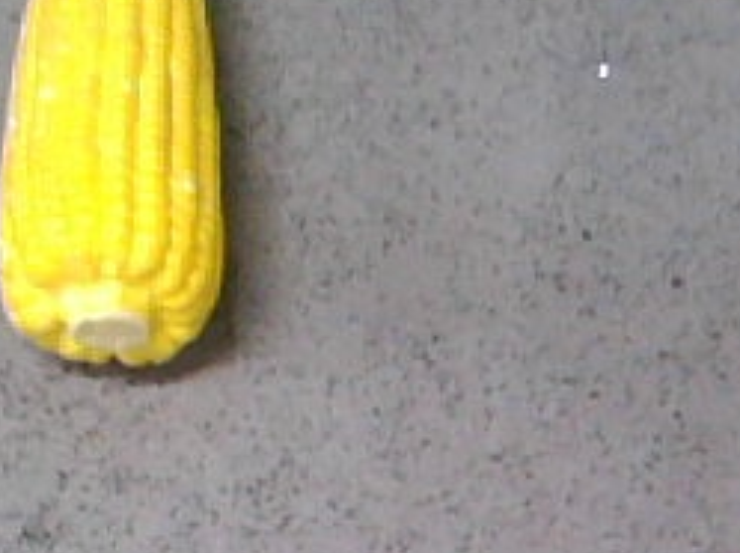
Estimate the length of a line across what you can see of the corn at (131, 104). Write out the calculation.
Physical span ≈ 4.8 cm
Edge pixels: (10, 104), (215, 104)
Apparent span = 215 - 10 = 205 px
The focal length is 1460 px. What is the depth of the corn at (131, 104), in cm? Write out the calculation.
Distance from the camera = focal length · physical span / apparent span = 1460 · 4.8 / 205 = 34.2 cm
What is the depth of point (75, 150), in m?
0.329
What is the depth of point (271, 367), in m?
0.351
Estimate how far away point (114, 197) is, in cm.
32.1
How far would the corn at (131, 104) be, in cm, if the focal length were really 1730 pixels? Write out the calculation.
Distance from the camera = focal length · physical span / apparent span = 1730 · 4.8 / 205 = 40.5 cm
